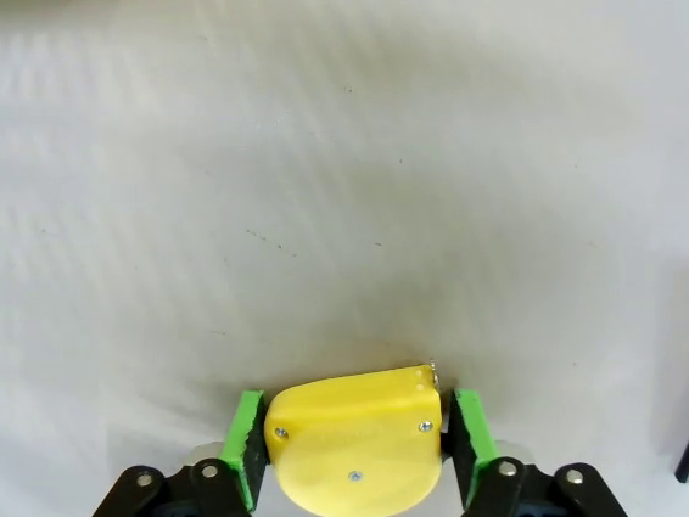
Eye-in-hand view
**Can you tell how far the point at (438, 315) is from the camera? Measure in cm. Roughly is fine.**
14

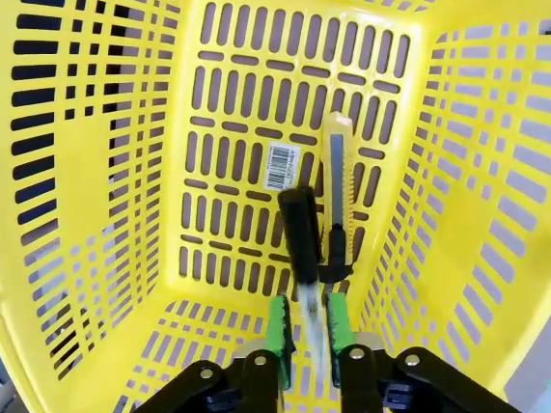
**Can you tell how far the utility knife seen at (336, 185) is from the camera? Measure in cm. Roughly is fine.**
27

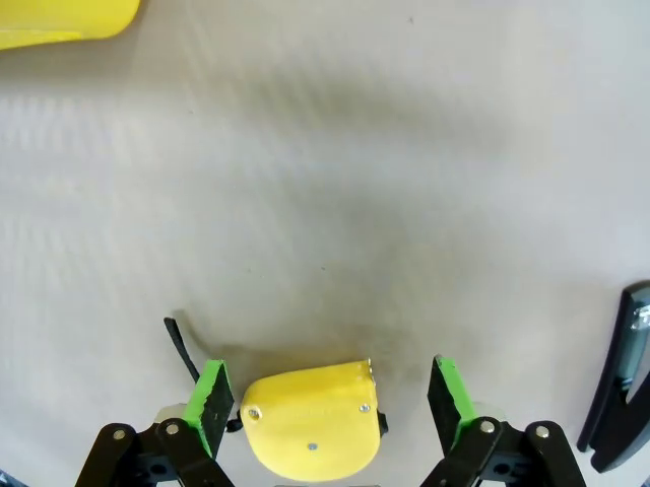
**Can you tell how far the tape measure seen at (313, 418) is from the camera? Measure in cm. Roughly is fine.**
14

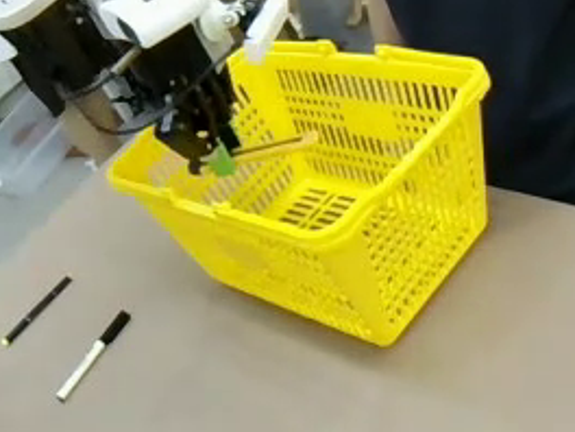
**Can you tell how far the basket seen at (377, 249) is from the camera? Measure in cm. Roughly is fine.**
67

